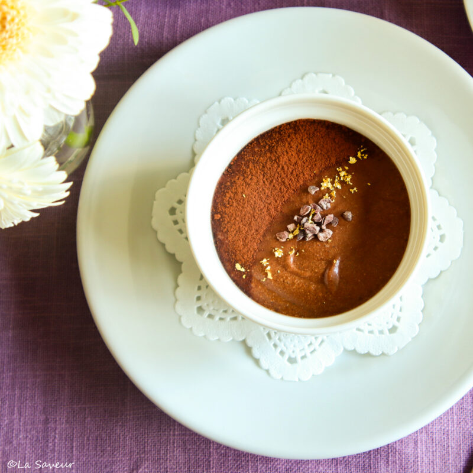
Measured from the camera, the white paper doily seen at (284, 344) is 27.0 cm away.
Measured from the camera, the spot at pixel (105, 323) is 26.7 cm away.
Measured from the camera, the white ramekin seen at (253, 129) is 25.9 cm away.
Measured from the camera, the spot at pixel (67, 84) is 19.7 cm away.
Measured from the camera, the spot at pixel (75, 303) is 30.4 cm away.
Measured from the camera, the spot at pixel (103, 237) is 26.9 cm away.
